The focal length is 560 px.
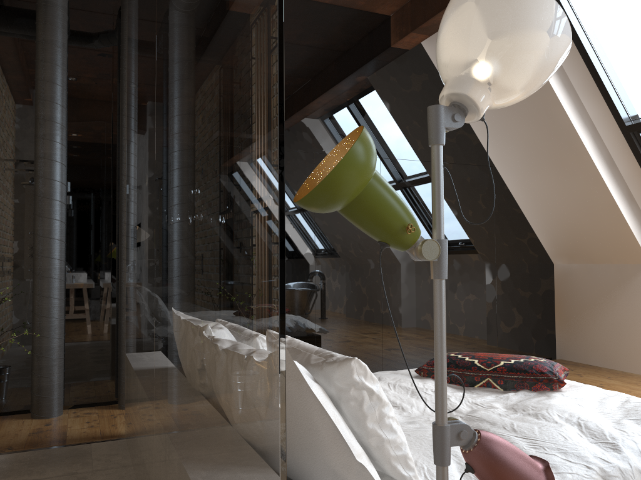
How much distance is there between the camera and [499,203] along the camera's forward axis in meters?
5.67

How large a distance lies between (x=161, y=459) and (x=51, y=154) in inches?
106

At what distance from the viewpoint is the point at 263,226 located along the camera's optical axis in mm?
848

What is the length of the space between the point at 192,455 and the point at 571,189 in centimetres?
466

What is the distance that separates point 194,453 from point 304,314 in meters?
3.45

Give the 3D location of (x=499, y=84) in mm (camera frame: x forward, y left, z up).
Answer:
(1045, -338, 294)

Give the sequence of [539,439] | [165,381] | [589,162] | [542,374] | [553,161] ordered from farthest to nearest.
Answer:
[553,161]
[589,162]
[542,374]
[539,439]
[165,381]

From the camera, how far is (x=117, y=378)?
3.99m

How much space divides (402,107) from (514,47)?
14.3 feet

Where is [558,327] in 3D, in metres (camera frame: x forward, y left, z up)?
(5.87, -2.51, -0.92)

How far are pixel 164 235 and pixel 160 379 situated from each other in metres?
0.49

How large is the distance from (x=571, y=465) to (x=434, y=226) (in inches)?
47.8

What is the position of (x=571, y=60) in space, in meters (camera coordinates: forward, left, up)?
(4.51, -2.04, 1.46)

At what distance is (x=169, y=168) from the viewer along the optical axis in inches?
68.7

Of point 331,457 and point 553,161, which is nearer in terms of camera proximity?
point 331,457

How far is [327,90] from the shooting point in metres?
4.94

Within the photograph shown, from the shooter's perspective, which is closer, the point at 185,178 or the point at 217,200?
the point at 217,200

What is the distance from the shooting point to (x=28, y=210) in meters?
3.96

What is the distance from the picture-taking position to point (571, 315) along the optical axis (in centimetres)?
571

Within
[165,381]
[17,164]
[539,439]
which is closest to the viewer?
[165,381]

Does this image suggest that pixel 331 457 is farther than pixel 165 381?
No

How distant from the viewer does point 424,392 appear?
8.82 ft

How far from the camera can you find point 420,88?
210 inches
